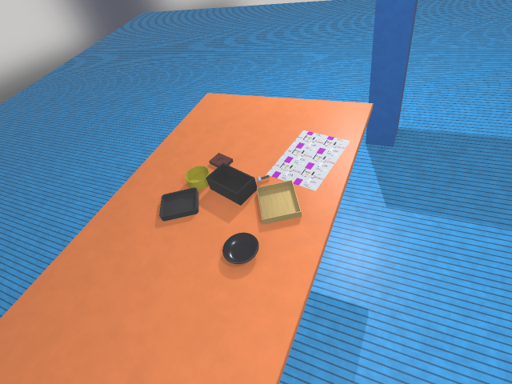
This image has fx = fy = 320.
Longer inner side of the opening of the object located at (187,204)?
~0.130 meters
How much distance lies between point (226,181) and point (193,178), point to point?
~0.147 meters
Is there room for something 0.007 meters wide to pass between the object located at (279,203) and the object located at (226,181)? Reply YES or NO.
YES
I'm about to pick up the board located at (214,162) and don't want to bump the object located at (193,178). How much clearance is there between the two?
~0.049 meters
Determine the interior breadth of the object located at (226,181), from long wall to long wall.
~0.082 meters
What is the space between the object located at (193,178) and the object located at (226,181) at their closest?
~0.019 meters
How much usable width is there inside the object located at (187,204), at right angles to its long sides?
~0.107 meters
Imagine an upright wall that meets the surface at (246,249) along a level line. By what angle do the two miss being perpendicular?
~1°
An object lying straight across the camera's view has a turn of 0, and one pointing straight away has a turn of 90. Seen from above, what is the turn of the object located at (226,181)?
~41°
